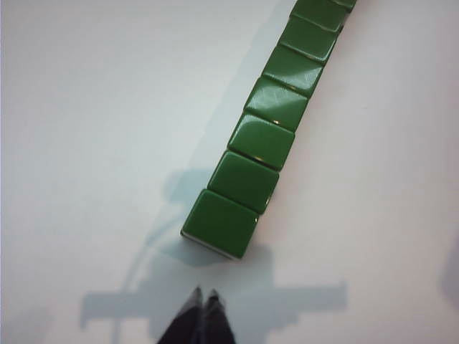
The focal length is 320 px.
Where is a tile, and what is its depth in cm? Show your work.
Position in the image: (219, 222)
Opposite edges: (191, 210), (249, 237)
Size in pixels = sqrt((249 - 191)^2 + (237 - 210)^2) = 64 px
Physical size: about 4.3 cm
Distance from the camera = focal length * physical size / size in pixels = 320 * 4.3 / 64 = 21.5 cm
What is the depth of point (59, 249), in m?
0.243
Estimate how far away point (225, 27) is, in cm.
32.6
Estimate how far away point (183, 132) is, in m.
0.284
